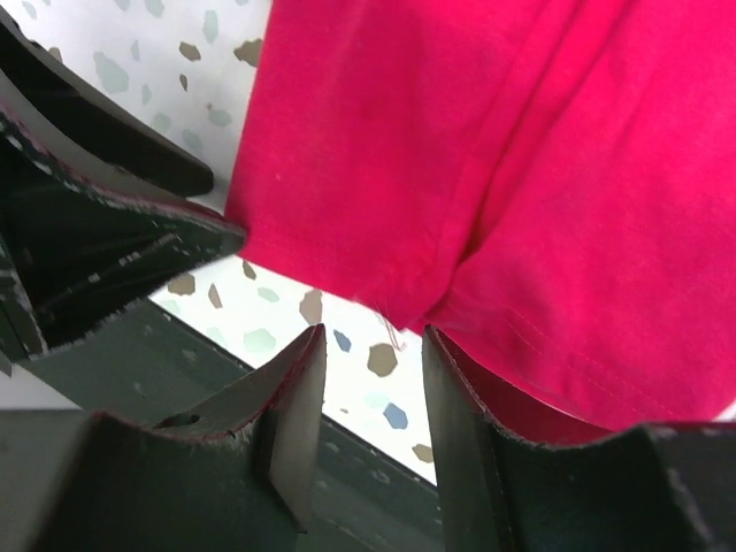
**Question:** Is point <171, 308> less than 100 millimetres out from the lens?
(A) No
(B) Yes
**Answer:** (A)

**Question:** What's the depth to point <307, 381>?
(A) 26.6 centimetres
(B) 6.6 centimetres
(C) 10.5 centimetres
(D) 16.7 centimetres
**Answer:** (C)

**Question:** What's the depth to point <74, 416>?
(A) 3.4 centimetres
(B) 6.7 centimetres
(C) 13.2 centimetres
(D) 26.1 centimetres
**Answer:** (A)

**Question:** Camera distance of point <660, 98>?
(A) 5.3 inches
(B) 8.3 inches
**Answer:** (A)

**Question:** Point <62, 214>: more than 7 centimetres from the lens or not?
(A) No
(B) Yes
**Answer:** (B)

